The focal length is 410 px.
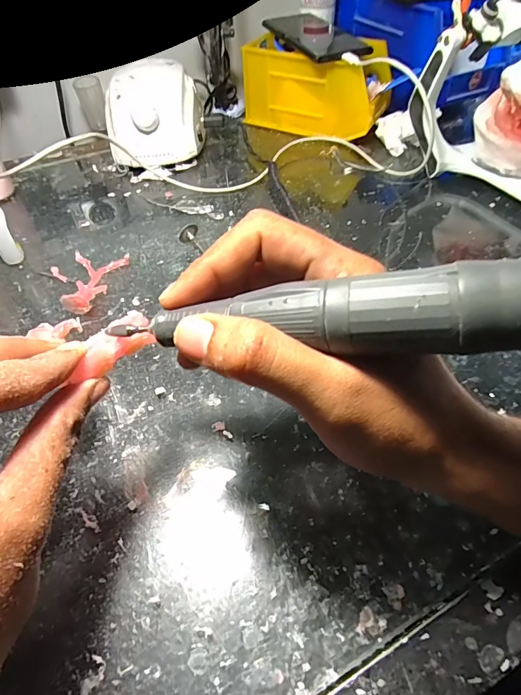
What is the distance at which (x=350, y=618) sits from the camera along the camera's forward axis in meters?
0.19

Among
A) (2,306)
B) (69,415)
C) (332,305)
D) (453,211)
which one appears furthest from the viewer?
(453,211)

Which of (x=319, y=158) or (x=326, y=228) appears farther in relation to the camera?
(x=319, y=158)

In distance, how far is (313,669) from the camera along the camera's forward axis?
182mm

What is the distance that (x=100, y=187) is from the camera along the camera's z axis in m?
0.45

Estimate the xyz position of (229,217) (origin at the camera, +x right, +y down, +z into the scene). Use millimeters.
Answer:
(-31, -132, 411)

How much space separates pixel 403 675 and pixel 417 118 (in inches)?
18.20

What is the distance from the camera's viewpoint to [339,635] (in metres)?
0.19

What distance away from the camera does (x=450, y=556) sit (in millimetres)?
209

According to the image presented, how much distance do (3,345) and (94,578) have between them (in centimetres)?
12.9

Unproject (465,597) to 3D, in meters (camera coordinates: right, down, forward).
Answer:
(0.101, 0.123, 0.201)

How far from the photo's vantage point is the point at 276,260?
15.3 cm

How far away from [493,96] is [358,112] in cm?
14.3

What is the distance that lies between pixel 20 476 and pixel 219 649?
124 millimetres

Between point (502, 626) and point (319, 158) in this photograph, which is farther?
point (319, 158)

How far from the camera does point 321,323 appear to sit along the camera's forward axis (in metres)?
0.13

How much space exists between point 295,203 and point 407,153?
6.95 inches

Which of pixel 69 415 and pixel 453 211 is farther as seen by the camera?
pixel 453 211

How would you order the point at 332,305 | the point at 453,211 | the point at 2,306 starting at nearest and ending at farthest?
the point at 332,305 < the point at 2,306 < the point at 453,211

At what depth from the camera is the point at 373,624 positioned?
0.19 m

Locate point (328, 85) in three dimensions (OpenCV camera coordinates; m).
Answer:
(0.078, -0.304, 0.470)

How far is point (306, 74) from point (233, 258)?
0.43 metres

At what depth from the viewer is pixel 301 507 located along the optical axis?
8.95 inches
